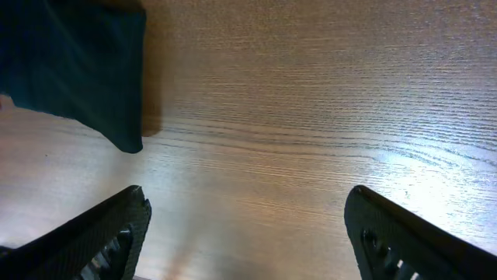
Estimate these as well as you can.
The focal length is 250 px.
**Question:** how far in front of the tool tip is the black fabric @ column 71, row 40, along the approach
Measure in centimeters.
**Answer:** The black fabric @ column 71, row 40 is 17.6 cm ahead.

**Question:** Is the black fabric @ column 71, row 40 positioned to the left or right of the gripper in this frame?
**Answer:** It's left for the black fabric @ column 71, row 40.

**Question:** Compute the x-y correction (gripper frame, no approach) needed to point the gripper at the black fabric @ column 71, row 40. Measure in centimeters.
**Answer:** The gripper should go 16.3 cm to the left and 5.9 cm up.

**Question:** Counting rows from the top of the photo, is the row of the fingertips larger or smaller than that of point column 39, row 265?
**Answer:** The row number is smaller for the fingertips.

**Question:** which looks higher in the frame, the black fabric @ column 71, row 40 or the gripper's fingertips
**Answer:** In the frame, the black fabric @ column 71, row 40 appears higher than the gripper's fingertips.

